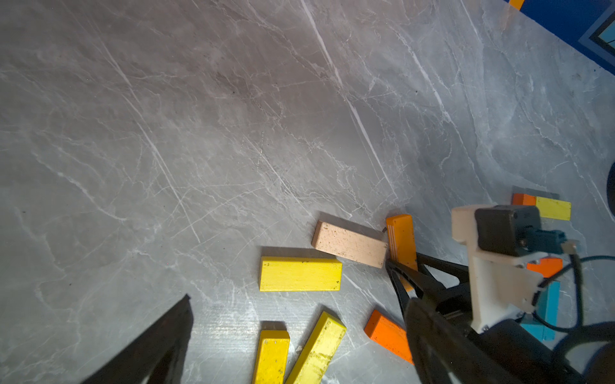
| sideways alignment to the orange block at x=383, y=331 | 9.8cm to the right |
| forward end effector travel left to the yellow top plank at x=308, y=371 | 6.1cm |
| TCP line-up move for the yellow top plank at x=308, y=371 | 0.9cm to the right, then 18.0cm down |
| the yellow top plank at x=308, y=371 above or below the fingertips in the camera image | Below |
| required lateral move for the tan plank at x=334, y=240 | Right |
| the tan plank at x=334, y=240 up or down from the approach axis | Down |
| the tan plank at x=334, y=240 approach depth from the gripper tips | 12.6cm |
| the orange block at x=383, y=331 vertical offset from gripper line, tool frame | 17.0cm down |
